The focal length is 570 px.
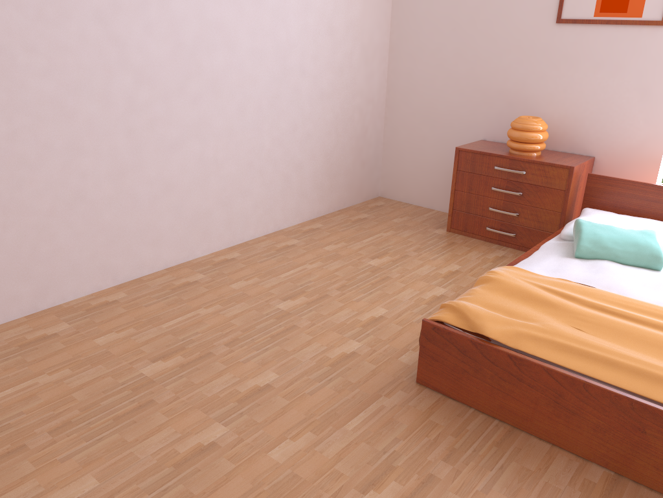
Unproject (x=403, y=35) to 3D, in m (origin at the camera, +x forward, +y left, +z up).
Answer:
(4.48, -0.56, 1.66)

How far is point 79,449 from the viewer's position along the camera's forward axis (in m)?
1.96

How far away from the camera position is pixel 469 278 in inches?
135

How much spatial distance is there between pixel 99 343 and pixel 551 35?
10.9ft

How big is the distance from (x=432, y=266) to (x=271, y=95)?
151 centimetres

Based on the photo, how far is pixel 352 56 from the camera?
427cm

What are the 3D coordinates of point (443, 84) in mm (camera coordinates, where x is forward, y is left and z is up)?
(4370, -855, 1249)

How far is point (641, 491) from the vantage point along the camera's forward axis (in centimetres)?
187

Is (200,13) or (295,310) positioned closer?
(295,310)

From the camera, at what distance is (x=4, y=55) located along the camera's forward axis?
2.47 meters

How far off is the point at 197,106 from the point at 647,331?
2.53 meters

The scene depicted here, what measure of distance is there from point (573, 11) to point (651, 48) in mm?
534

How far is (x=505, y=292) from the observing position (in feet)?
8.14

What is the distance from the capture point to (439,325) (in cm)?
225

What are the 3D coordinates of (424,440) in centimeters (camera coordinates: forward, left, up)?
(206, -33, -69)

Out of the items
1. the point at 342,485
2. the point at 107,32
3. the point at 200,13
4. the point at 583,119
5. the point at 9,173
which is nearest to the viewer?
the point at 342,485

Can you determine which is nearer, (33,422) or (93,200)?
(33,422)

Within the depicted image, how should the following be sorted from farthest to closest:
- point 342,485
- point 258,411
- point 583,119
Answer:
point 583,119
point 258,411
point 342,485

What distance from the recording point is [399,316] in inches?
116

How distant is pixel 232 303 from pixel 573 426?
1.74 meters

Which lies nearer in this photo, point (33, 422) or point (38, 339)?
point (33, 422)

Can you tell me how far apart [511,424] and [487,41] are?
289 centimetres

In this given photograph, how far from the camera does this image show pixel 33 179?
2.69 m
